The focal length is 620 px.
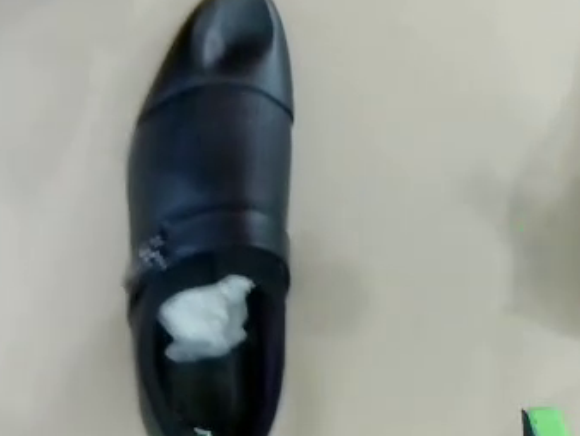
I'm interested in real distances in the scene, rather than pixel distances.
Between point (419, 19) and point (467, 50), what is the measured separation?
41 millimetres

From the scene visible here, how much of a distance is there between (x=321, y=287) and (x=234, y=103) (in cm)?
13.4

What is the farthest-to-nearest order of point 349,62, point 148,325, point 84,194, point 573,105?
point 573,105 > point 349,62 > point 84,194 > point 148,325

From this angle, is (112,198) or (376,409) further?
(376,409)

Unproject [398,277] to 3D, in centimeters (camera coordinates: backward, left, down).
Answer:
(-40.6, -7.2, 3.9)

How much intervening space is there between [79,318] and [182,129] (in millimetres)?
133

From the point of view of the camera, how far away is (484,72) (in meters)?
0.413

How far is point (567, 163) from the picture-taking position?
431 millimetres

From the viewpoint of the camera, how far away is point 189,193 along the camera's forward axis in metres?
0.313

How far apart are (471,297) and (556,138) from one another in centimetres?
13.6

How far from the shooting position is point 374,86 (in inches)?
15.62

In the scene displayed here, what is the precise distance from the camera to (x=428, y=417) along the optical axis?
1.362ft

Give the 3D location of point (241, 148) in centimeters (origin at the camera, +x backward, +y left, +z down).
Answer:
(-32.4, 2.6, -3.6)

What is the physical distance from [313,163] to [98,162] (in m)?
0.132

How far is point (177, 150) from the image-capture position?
32.3 centimetres

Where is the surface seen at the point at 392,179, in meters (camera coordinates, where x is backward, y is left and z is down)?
(-0.402, -0.066, -0.025)

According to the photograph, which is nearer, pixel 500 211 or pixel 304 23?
pixel 304 23

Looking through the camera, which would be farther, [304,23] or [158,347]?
[304,23]

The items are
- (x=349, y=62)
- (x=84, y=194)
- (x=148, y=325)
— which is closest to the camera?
(x=148, y=325)

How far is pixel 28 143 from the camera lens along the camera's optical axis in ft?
1.157

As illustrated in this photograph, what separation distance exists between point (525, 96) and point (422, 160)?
96 mm

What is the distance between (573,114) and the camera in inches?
16.96

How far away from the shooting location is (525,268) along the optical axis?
427mm
